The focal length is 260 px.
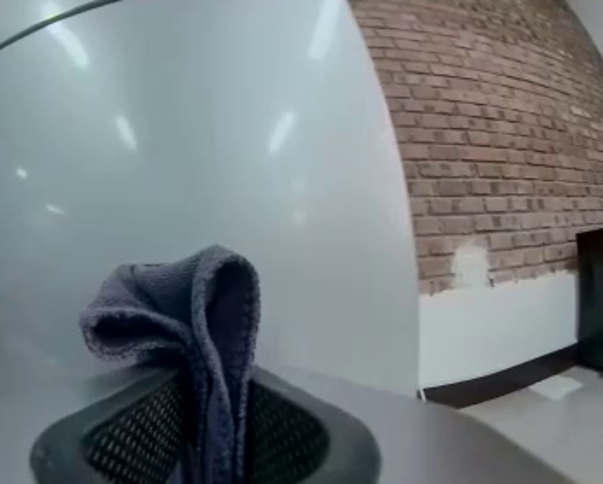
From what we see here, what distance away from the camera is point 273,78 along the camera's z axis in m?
0.152

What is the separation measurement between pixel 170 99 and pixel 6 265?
16.8cm

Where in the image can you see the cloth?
[197,370]

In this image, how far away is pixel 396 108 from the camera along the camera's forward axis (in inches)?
34.28

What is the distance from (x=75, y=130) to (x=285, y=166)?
146 mm

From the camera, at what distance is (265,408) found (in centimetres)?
8.3

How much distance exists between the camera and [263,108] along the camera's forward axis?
0.488 ft

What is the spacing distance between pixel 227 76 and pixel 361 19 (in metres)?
1.151

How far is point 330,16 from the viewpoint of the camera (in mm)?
169

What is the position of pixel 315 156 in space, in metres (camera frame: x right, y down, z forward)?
(0.009, -0.049, 0.152)

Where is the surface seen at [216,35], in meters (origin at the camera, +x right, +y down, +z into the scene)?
(-0.050, -0.147, 0.149)

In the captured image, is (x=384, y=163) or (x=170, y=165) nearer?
(x=170, y=165)

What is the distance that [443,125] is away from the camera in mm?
888

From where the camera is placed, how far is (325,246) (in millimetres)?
148

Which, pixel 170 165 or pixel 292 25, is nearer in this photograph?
pixel 170 165

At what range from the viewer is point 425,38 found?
3.102ft

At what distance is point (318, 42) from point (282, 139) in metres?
0.085

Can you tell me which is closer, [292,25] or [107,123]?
[107,123]
